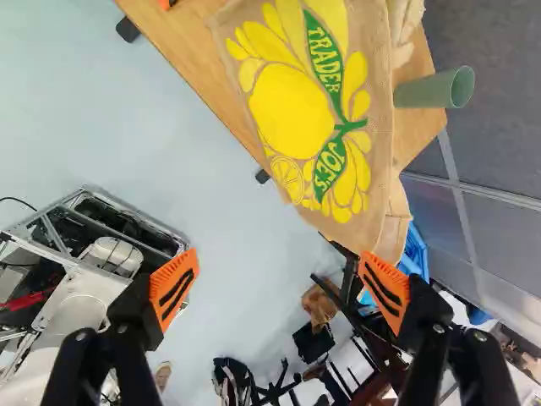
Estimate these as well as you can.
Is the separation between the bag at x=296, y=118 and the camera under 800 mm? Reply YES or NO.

YES

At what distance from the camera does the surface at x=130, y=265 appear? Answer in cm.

Close to 74.3 cm.

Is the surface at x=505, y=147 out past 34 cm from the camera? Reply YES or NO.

YES

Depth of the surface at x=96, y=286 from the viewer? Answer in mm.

It's roughly 604 mm from the lens.

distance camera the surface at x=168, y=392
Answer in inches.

Looks like 63.3 in.

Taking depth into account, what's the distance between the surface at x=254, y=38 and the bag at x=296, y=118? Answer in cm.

Around 13.7 cm, point to point.

